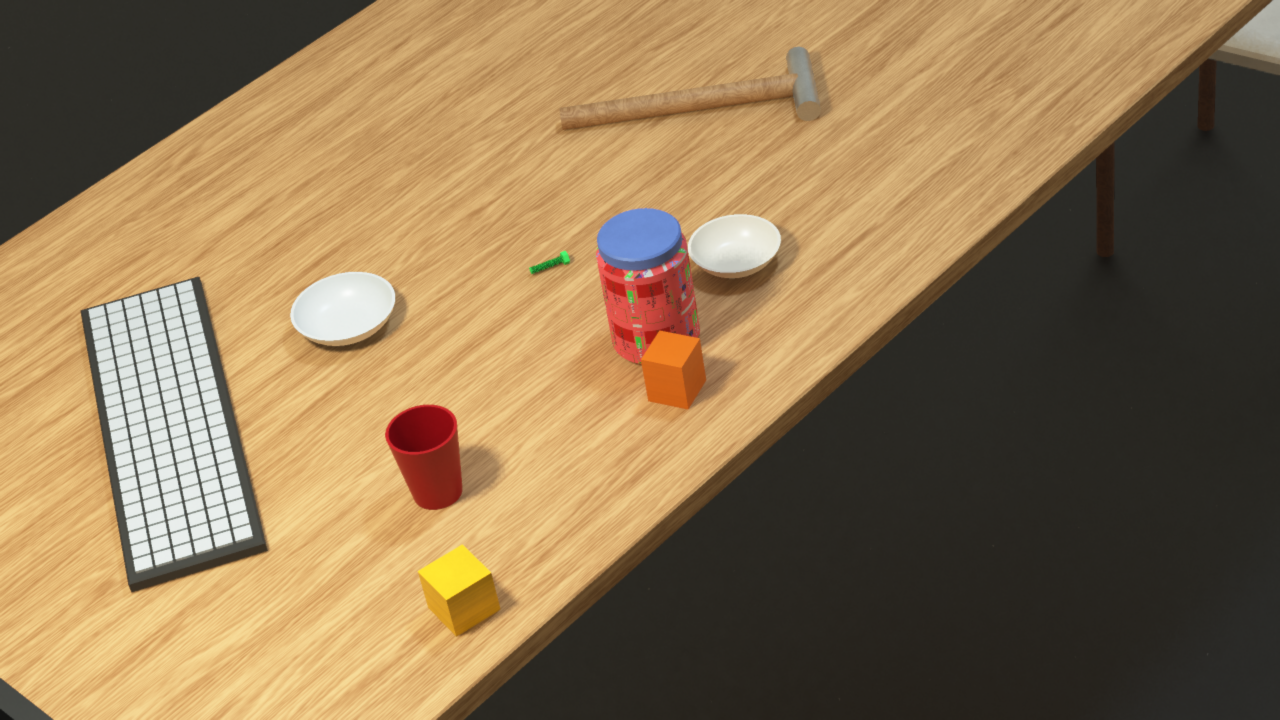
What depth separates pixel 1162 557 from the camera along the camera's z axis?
3.197 m

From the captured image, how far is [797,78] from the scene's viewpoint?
255.8 cm

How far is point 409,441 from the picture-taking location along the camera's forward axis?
2147 mm

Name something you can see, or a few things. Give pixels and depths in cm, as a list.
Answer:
- bolt (551, 262): 239.2 cm

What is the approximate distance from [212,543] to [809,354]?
60.1cm

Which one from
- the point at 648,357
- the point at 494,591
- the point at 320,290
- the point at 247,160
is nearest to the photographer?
the point at 494,591

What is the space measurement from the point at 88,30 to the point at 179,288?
2.406 meters

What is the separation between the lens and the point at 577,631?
3.240 meters

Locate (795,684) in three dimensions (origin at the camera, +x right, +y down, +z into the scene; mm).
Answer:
(211, 441, 3113)

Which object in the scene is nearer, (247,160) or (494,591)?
(494,591)

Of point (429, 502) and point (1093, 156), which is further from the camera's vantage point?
point (1093, 156)

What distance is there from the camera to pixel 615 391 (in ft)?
7.346

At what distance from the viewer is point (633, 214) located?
2.225 meters

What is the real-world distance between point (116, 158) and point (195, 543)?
2314mm

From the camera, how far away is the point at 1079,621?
123.20 inches

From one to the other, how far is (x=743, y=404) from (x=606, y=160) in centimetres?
44.5

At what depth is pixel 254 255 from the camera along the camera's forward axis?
248.7 cm

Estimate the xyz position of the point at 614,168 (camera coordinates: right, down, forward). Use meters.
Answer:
(-0.028, -0.210, 2.518)
